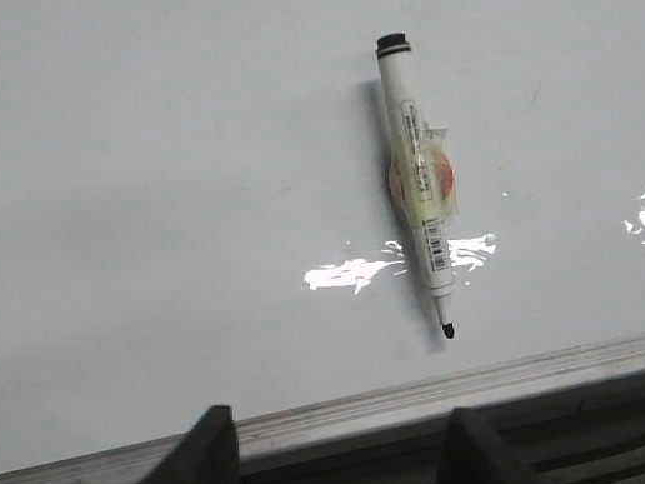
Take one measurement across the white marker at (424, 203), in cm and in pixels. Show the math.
Actual size ≈ 13.5 cm
Endpoints: (399, 34), (445, 334)
Apparent size = √((445 - 399)² + (334 - 34)²) = 304 px
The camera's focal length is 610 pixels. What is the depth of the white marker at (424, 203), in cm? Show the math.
Depth = focal length × actual size / apparent size = 610 × 13.5 / 304 = 27.1 cm
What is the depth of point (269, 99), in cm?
28.8
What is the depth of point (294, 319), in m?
0.295
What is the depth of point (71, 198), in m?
0.281
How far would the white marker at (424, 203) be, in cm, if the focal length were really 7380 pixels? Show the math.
Depth = focal length × actual size / apparent size = 7380 × 13.5 / 304 = 327.7 cm
